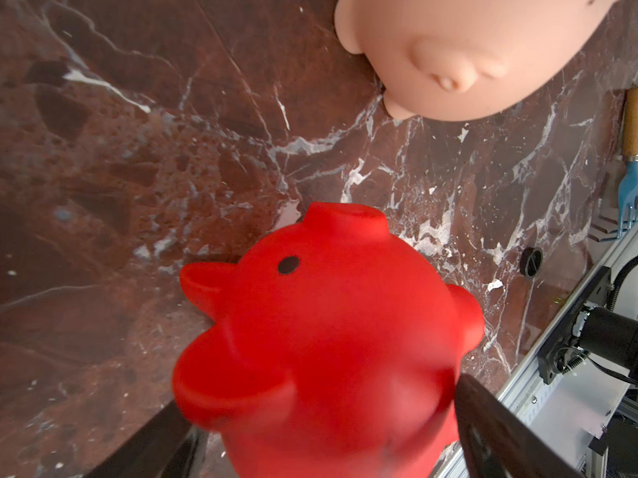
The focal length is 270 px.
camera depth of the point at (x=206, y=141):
13.0 cm
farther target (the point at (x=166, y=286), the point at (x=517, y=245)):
the point at (x=517, y=245)
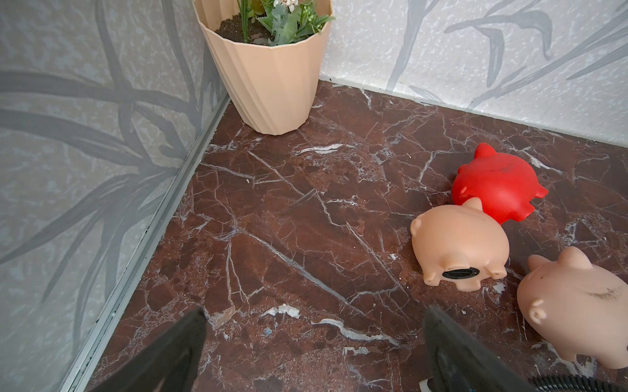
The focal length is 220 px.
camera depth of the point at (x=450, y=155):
45.9 cm
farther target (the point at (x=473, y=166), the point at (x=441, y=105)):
the point at (x=441, y=105)
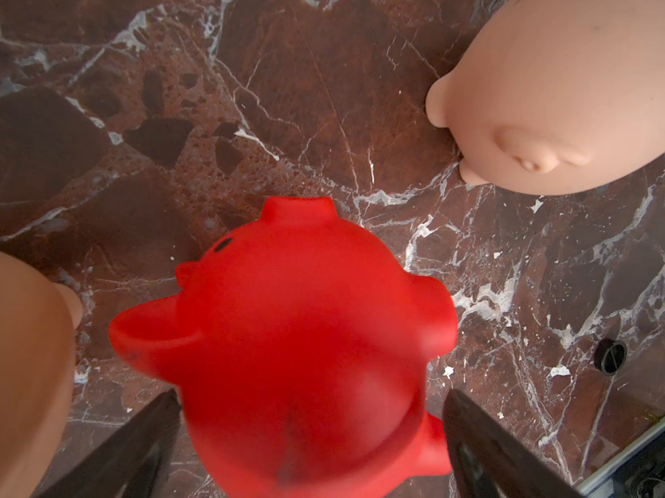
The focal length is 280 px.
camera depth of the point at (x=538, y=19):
12.3 cm
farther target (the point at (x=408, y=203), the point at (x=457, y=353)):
the point at (x=457, y=353)
